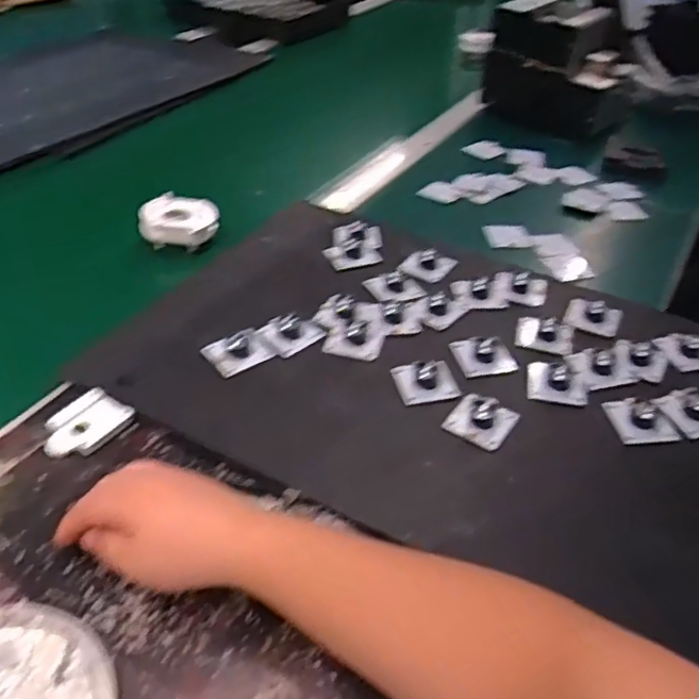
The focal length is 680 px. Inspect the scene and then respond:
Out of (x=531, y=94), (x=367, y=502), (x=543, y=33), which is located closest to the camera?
(x=367, y=502)

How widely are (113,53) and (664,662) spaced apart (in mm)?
1250

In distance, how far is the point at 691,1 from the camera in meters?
1.14

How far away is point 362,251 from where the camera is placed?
2.284ft

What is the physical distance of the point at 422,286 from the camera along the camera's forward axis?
0.66 m

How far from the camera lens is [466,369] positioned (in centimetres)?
57.1

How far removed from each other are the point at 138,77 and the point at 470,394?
2.805 feet

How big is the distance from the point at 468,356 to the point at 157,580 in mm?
310

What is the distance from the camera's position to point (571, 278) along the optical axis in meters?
0.70

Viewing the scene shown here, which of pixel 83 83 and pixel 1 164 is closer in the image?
pixel 1 164

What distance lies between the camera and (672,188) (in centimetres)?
89.4

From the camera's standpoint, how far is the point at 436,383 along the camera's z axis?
0.55 meters

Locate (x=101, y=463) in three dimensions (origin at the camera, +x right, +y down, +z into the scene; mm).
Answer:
(-176, 81, 480)

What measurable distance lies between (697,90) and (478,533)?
0.98 meters

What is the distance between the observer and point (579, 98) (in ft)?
3.23

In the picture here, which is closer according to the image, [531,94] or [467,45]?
[531,94]

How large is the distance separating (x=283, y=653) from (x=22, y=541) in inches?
7.12

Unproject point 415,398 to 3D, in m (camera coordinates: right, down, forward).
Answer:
(0.052, 0.039, 0.533)

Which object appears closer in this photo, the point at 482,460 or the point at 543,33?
the point at 482,460

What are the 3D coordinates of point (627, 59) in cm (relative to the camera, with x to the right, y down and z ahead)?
(48.2, -50.4, 117.9)

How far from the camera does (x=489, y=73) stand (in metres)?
1.04

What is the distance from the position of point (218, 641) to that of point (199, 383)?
211mm

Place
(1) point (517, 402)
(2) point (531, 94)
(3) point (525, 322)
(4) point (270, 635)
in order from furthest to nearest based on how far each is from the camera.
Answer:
1. (2) point (531, 94)
2. (3) point (525, 322)
3. (1) point (517, 402)
4. (4) point (270, 635)
